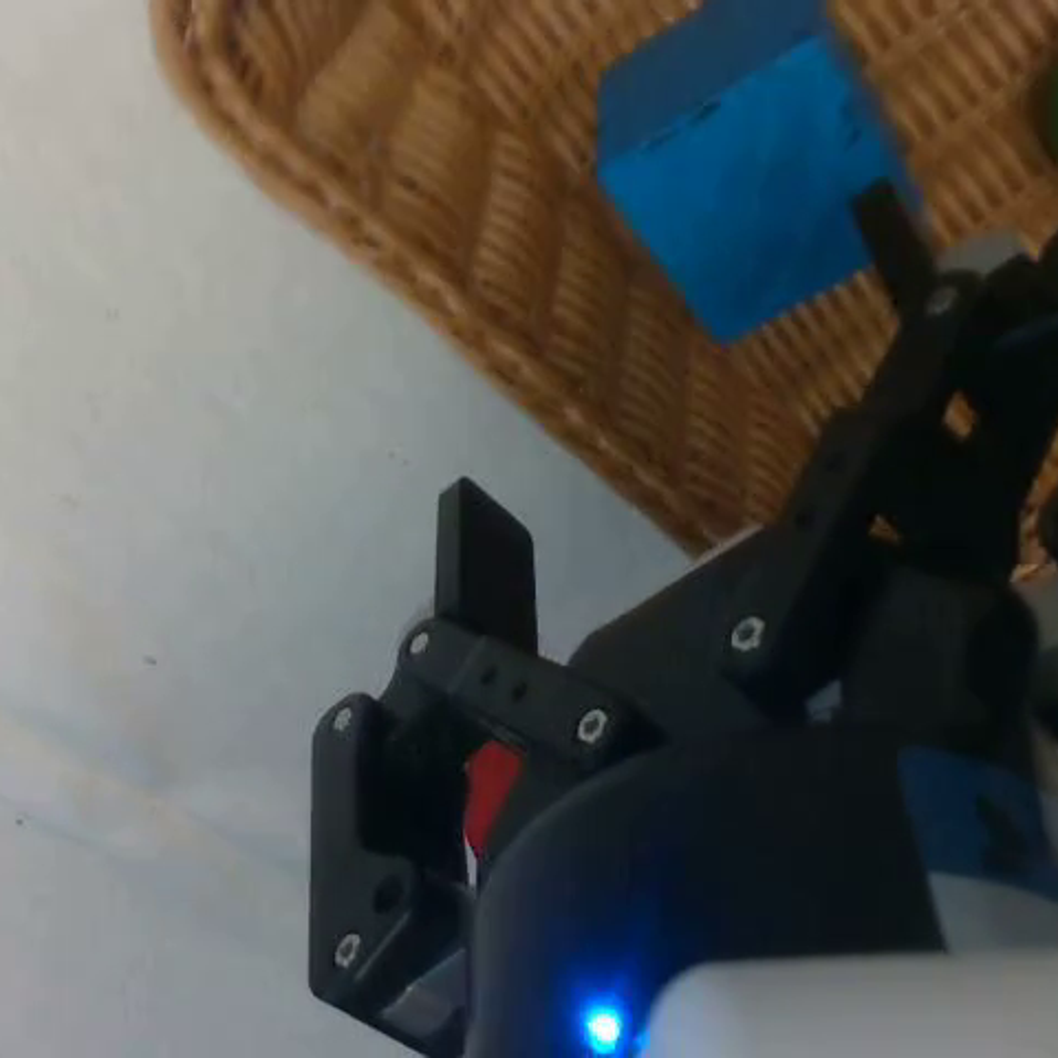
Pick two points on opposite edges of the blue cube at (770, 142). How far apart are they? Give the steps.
Actual size ~ 5.2 cm
Edges: (629, 225), (866, 87)
Size in the image = sqrt((866 - 629)**2 + (225 - 87)**2) = 274 px
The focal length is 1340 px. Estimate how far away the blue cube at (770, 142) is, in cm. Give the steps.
Distance = focal length * actual size / size in the image = 1340 * 5.2 / 274 = 25.4 cm
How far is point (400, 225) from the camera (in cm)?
28.3
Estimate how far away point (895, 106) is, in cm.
31.2
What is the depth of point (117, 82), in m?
0.33
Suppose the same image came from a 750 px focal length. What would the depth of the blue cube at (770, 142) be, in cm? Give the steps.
Distance = focal length * actual size / size in the image = 750 * 5.2 / 274 = 14.2 cm
